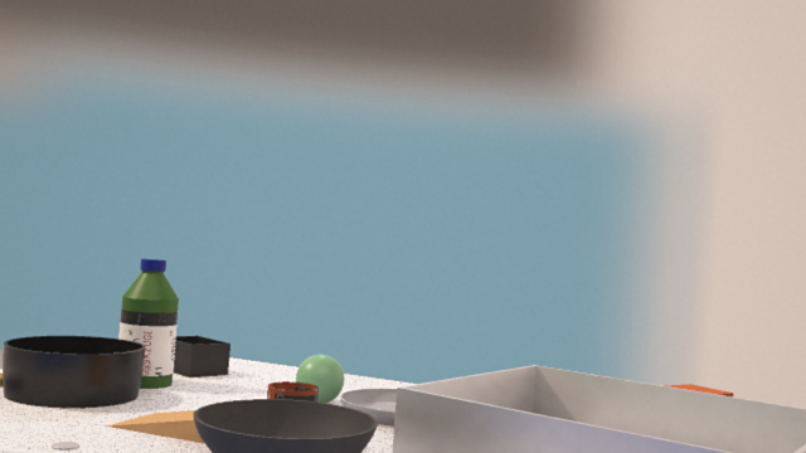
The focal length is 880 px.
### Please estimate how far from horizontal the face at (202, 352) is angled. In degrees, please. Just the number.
90

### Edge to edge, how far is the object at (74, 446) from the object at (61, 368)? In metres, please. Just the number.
0.146

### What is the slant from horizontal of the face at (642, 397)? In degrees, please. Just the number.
90

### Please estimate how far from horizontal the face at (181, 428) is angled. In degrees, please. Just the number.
89

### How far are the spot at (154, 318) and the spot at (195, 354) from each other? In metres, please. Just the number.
0.114

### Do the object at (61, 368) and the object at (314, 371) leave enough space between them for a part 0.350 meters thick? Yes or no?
no

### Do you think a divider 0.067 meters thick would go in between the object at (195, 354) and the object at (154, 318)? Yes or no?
no

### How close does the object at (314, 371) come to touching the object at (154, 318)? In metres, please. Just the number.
0.157

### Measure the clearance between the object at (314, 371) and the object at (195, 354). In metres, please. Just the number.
0.170

